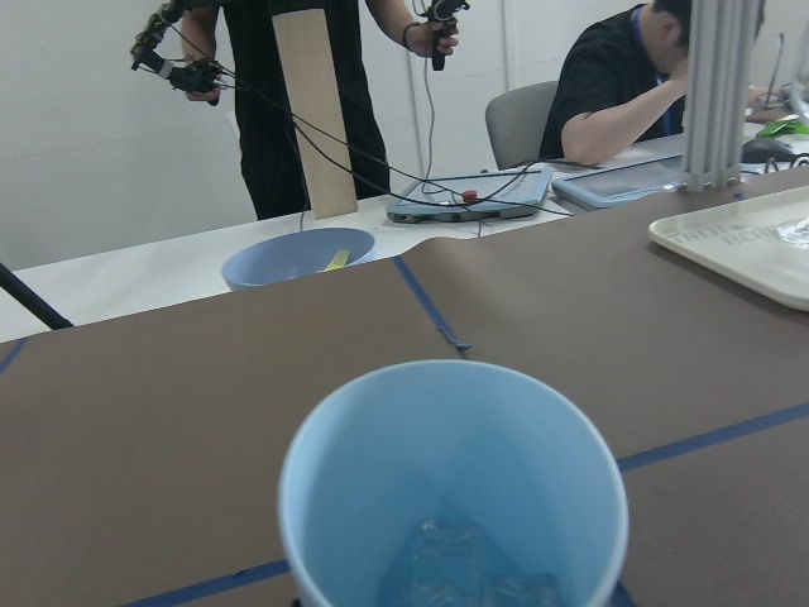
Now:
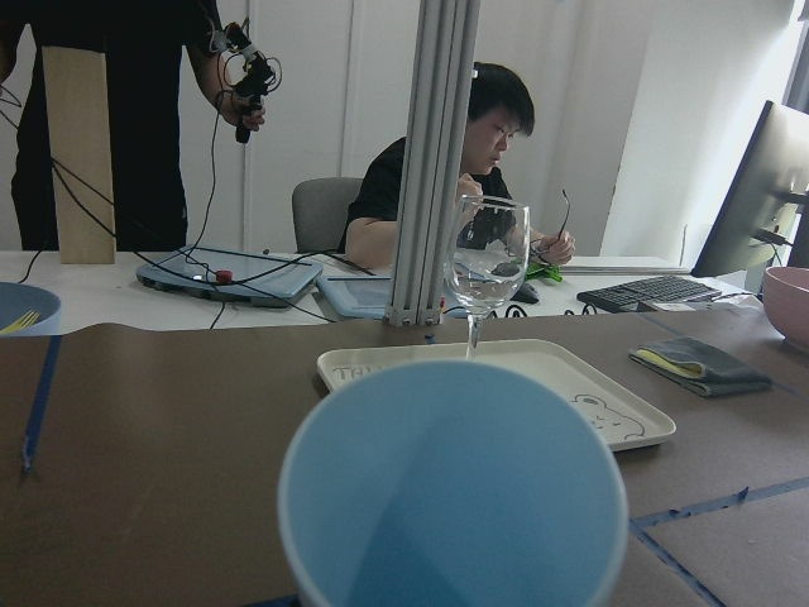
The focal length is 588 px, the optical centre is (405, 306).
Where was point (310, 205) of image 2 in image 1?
[503, 121]
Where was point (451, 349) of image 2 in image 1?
[778, 198]
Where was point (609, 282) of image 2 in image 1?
out of view
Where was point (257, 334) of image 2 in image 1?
[562, 225]
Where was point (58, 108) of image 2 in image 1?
[291, 74]
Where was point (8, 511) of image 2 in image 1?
hidden
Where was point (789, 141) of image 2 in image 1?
out of view
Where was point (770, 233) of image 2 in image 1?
out of view
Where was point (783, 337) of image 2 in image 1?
out of view
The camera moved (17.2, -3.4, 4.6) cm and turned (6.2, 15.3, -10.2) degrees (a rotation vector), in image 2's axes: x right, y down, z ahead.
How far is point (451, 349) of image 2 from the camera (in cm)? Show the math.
Match in image 1: (778, 198)
Lens distortion: small
With the camera's turn undone = (778, 198) rotated by (-6.2, -15.3, 10.2) degrees = (590, 318)
Disparity in x = 590 - 451 = 139 px
Pixels from centre = 590 - 405 = 185 px
Depth = (focal length * move right - pixels from centre * move ahead) / disparity = (588 * 17.2 - 185 * 4.6) / 139 = (10113.6 - 851) / 139 = 9262.6 / 139 = 66.6 cm
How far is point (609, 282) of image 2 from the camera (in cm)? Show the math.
Match in image 1: out of view, so can't triangulate
Estimated depth ~ 150.1 cm
